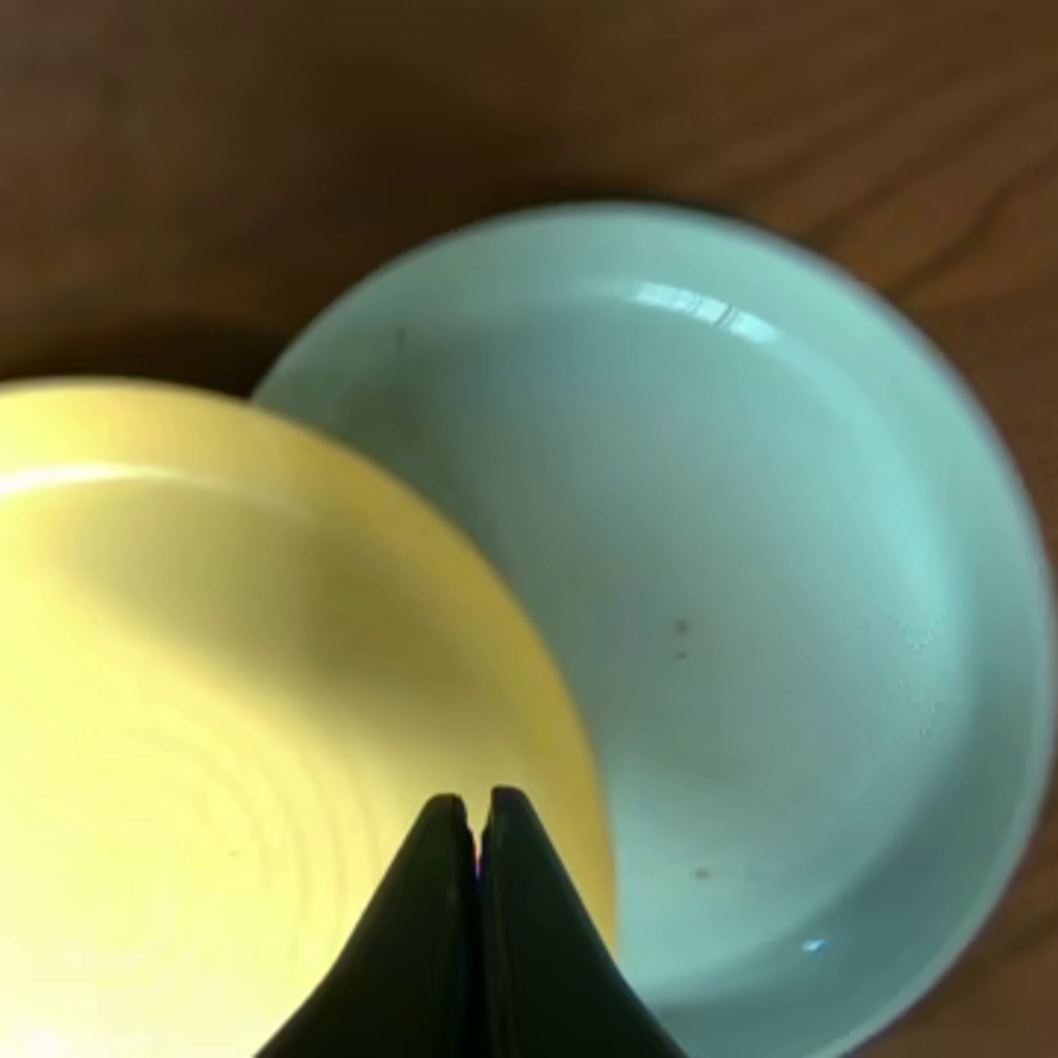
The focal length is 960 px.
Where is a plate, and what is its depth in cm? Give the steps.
Position in the image: (686, 427)
Endpoints: (500, 222), (966, 945)
Size in pixels = sqrt((966 - 500)^2 + (945 - 222)^2) = 860 px
Physical size ≈ 18.3 cm
Depth = focal length * physical size / size in pixels = 960 * 18.3 / 860 = 20.4 cm
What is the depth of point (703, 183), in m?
0.24
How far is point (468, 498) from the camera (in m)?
0.21
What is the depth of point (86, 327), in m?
0.21
